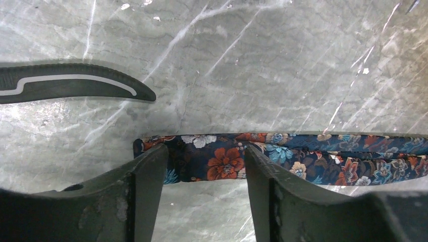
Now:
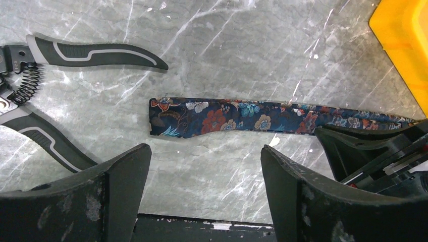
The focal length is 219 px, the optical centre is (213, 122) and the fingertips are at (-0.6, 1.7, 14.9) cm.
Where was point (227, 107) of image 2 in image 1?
[246, 146]
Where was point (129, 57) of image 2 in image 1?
[92, 86]
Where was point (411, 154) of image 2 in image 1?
out of view
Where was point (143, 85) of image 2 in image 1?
[119, 122]
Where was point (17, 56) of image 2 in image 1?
out of view
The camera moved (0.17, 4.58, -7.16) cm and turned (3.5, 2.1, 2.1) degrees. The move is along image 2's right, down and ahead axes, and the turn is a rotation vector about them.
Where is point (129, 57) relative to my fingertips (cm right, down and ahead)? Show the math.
Same point in image 1: (92, 86)
Lens distortion: small
Corrected for the turn = (92, 86) rotated by (-3.5, -2.1, -2.1) degrees = (81, 104)
Parallax in x = 81 − 129 = -48 px
Pixels from centre = 81 − 213 = -132 px
Depth = (focal length × move right − pixels from centre × move ahead) ÷ parallax = (219 × 0.17 − (-132) × (-7.16)) ÷ (-48) = (37.23 − 945.12) ÷ (-48) = -907.89 ÷ (-48) = 18.9 cm
Right of the camera = (x − centre x) × depth ÷ focal length = (129 − 213) × 18.9 ÷ 219 = -7.2 cm
Down from the camera = (y − centre y) × depth ÷ focal length = (57 − 122) × 18.9 ÷ 219 = -5.6 cm
From the fingertips = (right, down, depth) − fingertips = (-7.2, -5.6, 18.9) − (-0.6, 1.7, 14.9) = (-6.6, -7.3, 4.0) cm
Would the fingertips close on that exact spot? no
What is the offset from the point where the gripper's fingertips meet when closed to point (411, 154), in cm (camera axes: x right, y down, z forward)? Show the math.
Same point in image 1: out of view, so can't triangulate
Estimated depth ≈ 19.5 cm
Right of the camera ≈ 17.9 cm
Down from the camera ≈ 2.9 cm
From the fingertips = (right, down, depth) − fingertips = (17.9, 2.9, 19.5) − (-0.6, 1.7, 14.9) = (18.5, 1.2, 4.6) cm
Would the fingertips close on that exact spot? no
